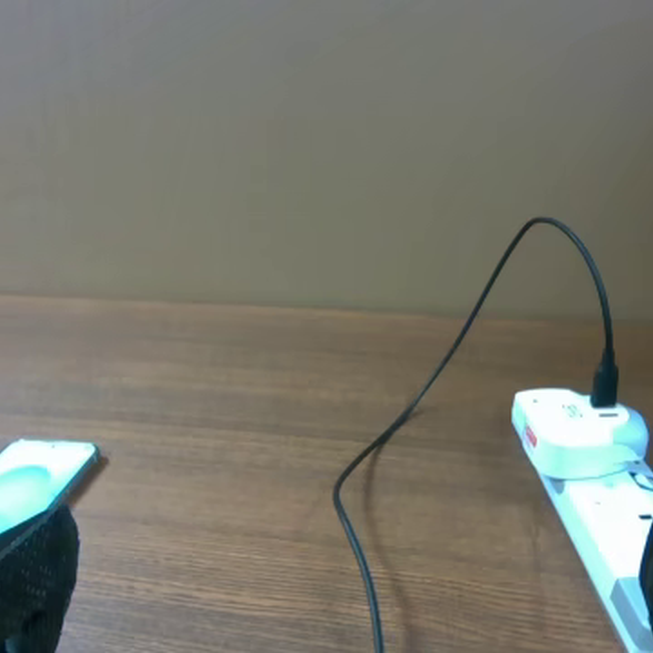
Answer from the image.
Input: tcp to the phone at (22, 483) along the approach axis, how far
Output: About 22.8 cm along the axis.
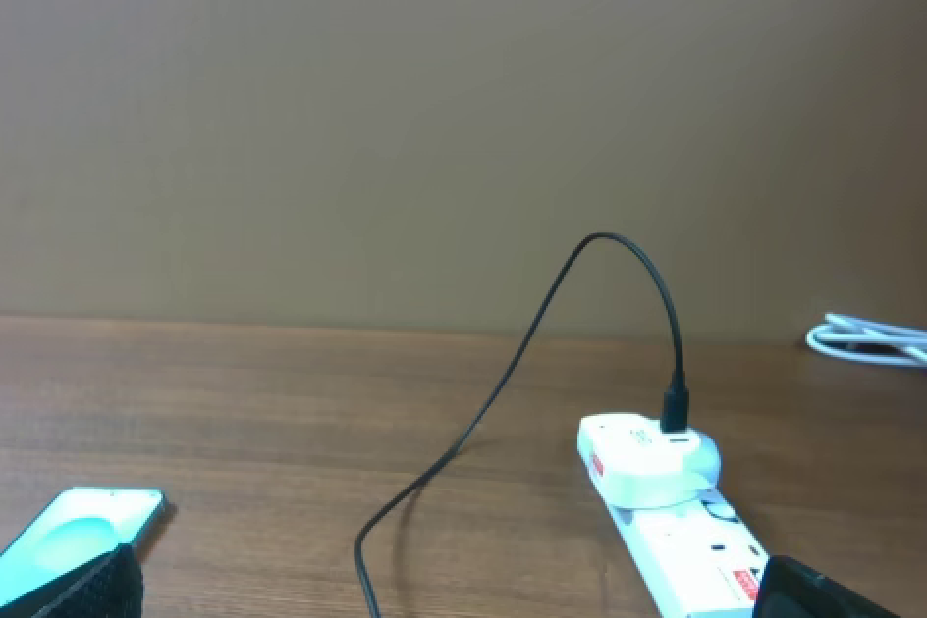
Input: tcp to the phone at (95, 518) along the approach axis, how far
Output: About 22.3 cm along the axis.
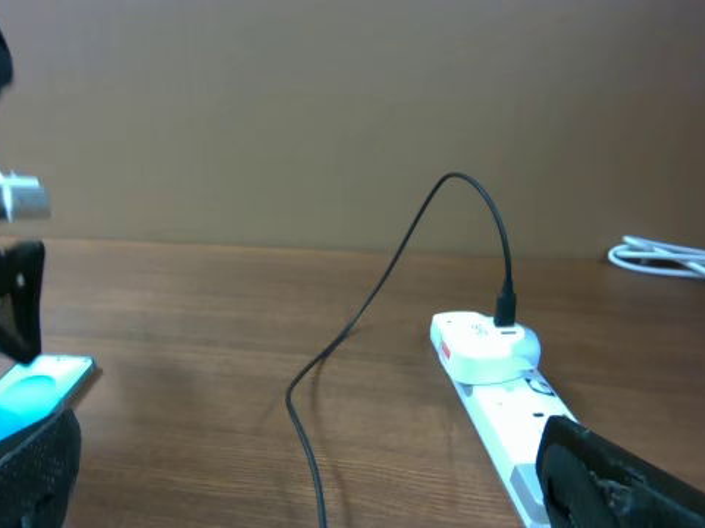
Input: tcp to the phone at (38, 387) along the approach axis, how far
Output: About 22.9 cm along the axis.
